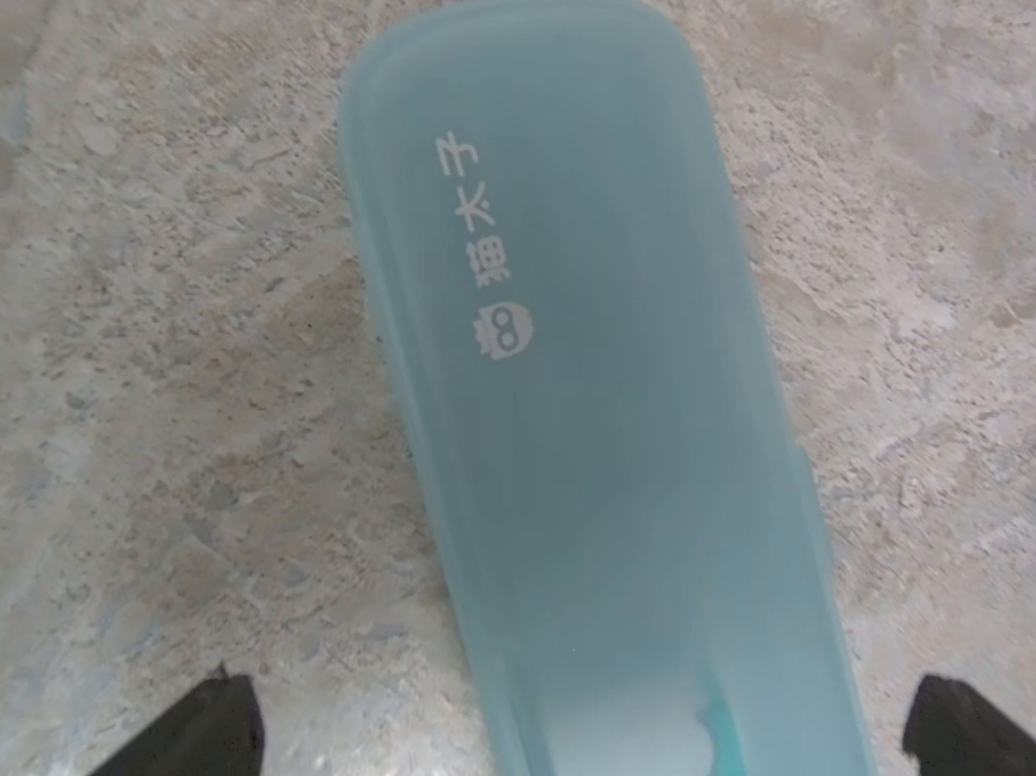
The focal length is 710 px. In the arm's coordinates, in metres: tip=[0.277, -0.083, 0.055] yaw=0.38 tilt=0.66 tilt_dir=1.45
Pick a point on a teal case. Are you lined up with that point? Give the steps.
Teal case: pixel (548, 230)
Going straight down, the gripper lands at: (527, 621)
Offset right in the image ~ 0.003 m
Offset up in the image ~ 0.065 m
Image right, in the arm's axes = (cos(yaw), sin(yaw)) = (cos(0.38), sin(0.38)) = (0.929, 0.371)
Image up, in the arm's axes = (-sin(yaw), cos(yaw)) = (-0.371, 0.929)
Move = offset right * image right + offset up * image up = 0.003 * (0.929, 0.371) + 0.065 * (-0.371, 0.929) = (-0.021, 0.061) m
Target = tip + move = (0.277, -0.083) + (-0.021, 0.061) = (0.256, -0.022) m
Length of the move = sqrt((-0.021)**2 + 0.061**2) = 0.065 m
Lined up (within 0.02 m)? 0.065 >= 0.02, so no
